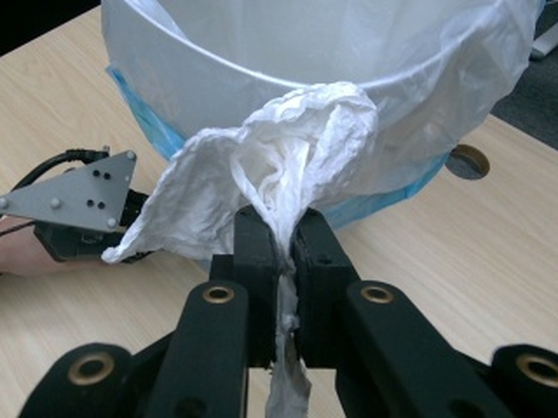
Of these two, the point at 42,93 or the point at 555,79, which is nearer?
the point at 42,93

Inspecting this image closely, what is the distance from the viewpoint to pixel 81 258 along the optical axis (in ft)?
0.916

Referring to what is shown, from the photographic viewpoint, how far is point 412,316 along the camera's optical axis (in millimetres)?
67

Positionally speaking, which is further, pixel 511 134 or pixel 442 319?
pixel 511 134

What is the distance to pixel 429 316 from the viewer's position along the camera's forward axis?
353 millimetres

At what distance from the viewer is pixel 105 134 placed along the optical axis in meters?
0.435

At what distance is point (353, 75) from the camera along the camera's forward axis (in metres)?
0.339

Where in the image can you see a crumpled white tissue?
(265, 175)

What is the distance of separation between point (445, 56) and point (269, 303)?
0.135 metres

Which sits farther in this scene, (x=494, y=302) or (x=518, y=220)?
(x=518, y=220)

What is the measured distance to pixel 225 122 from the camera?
16.8 cm

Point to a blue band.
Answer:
[387,201]

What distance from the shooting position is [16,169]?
0.406m

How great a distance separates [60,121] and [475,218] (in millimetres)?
486

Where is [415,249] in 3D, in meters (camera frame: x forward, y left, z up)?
(0.384, -0.132, -0.040)

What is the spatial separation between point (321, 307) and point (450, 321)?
319 millimetres

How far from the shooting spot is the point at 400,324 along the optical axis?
6.4 cm

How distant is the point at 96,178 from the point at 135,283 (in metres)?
0.143

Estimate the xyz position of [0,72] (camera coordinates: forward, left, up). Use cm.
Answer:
(48.1, 38.1, 18.8)
